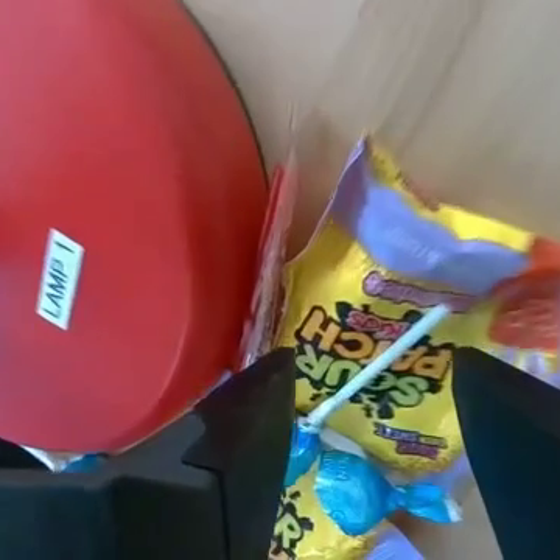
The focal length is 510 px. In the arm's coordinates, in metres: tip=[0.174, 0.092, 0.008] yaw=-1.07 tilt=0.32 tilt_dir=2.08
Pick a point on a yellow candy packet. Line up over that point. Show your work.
Yellow candy packet: pixel (403, 254)
Spot straight below the gripper: (391, 354)
Gap right in the image ≈ 0.003 m
Gap up in the image ≈ 0.026 m
Image right, in the arm's axes = (cos(yaw), sin(yaw)) = (cos(-1.07), sin(-1.07)) = (0.480, -0.877)
Image up, in the arm's axes = (-sin(yaw), cos(yaw)) = (0.877, 0.480)
Move = gap right · image right + gap up · image up = 0.003 · (0.480, -0.877) + 0.026 · (0.877, 0.480) = (0.024, 0.010) m
New position = tip + move = (0.174, 0.092) + (0.024, 0.010) = (0.198, 0.102) m
Length of the move = √(0.024² + 0.010²) = 0.026 m
Lined up before the move (within 0.02 m)? 0.026 ≥ 0.02, so no
